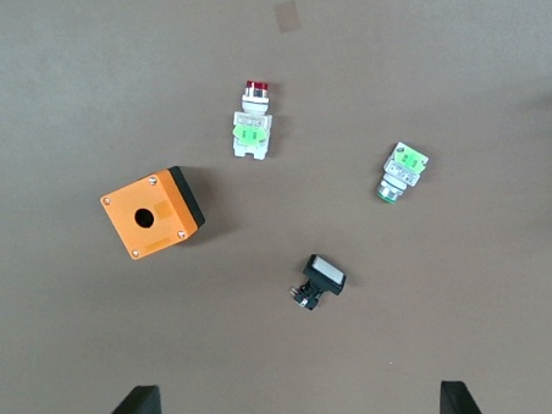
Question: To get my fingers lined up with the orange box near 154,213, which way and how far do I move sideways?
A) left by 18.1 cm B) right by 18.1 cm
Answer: A)

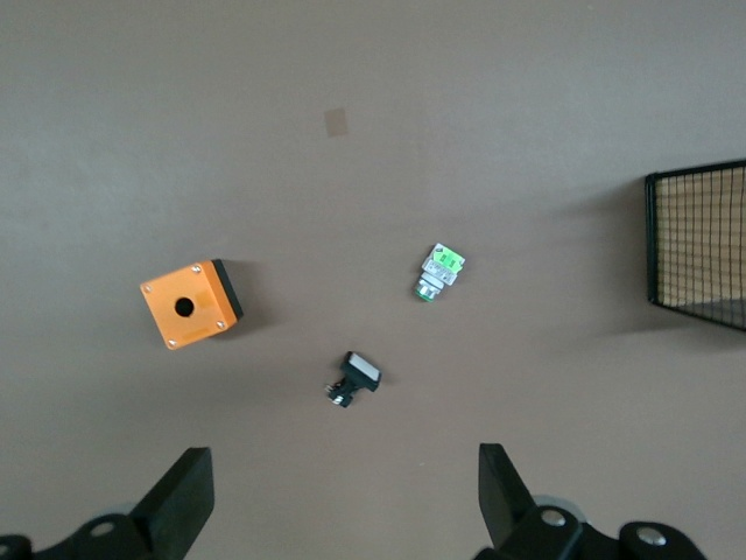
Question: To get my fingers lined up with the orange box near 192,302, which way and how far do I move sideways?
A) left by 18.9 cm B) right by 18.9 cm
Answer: A)

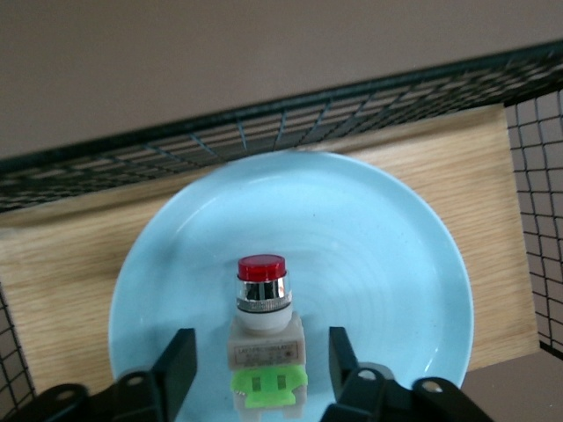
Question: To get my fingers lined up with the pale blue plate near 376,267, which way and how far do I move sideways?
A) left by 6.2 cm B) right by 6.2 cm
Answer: B)

